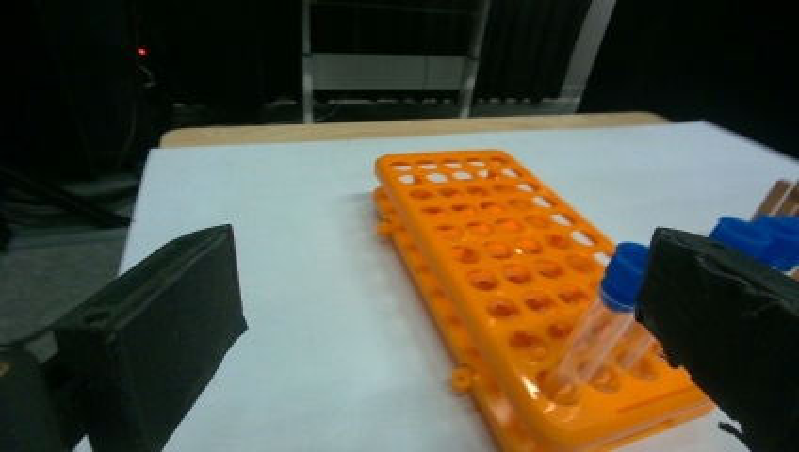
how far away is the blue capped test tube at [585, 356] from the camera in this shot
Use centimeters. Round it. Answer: Roughly 17 centimetres.
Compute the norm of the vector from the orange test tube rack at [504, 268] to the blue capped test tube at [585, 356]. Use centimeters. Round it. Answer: Roughly 7 centimetres.
